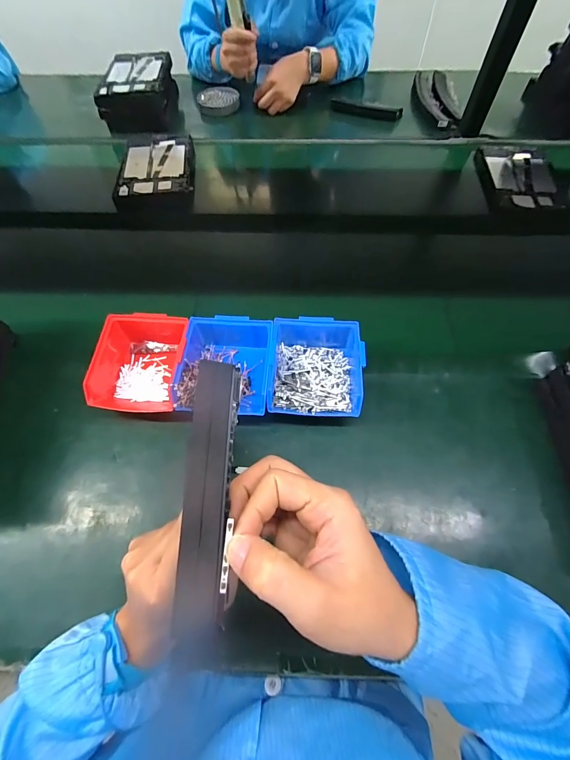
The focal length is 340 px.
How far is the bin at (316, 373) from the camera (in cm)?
47.7
